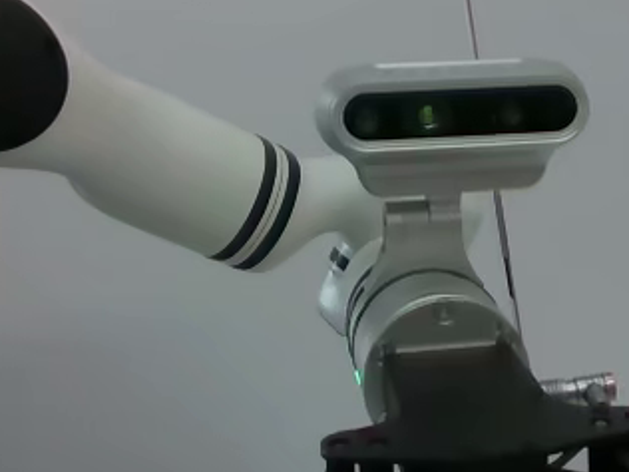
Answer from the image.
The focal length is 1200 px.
1. depth of pixel x=26, y=353
86.2 cm
2. Estimate the distance from the camera to pixel x=604, y=140.
82.5 cm
3. depth of pixel x=277, y=375
85.0 cm
4. Need depth of pixel x=231, y=100 from the camera.
84.0 cm
5. For this image, determine the depth of pixel x=299, y=259.
84.1 cm
